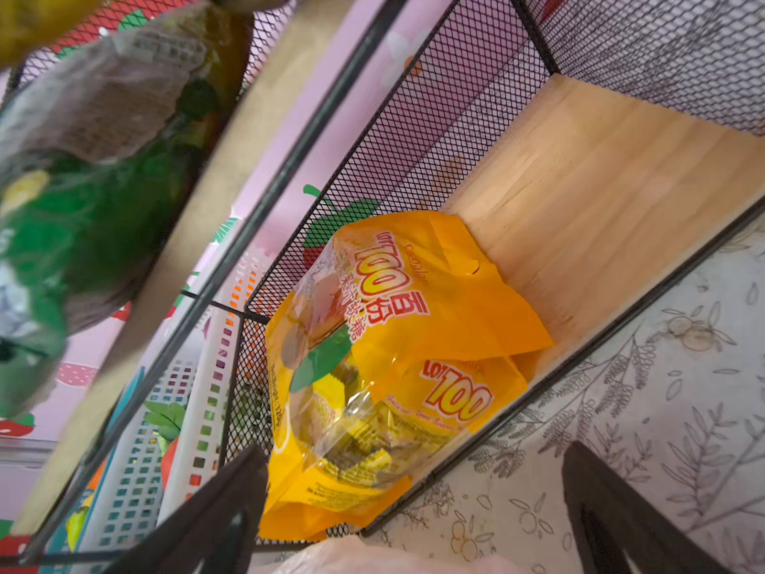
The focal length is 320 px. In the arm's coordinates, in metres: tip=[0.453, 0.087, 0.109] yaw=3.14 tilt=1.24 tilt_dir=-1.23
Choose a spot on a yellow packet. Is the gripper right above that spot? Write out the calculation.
Yellow packet: at (398, 348)
Going straight down, the gripper lands at: (552, 486)
Offset right in the picture ~ -0.016 m
Offset up in the picture ~ 0.042 m
Picture right, in the arm's axes = (cos(yaw), sin(yaw)) = (cos(3.14), sin(3.14)) = (-1.000, 0.002)
Picture up, in the arm's axes = (-sin(yaw), cos(yaw)) = (-0.002, -1.000)
Move = offset right * picture right + offset up * picture up = -0.016 * (-1.000, 0.002) + 0.042 * (-0.002, -1.000) = (0.016, -0.042) m
New position = tip + move = (0.453, 0.087) + (0.016, -0.042) = (0.469, 0.045) m
Distance to move = sqrt(0.016**2 + (-0.042)**2) = 0.045 m
Lined up (within 0.02 m)? 0.045 >= 0.02, so no
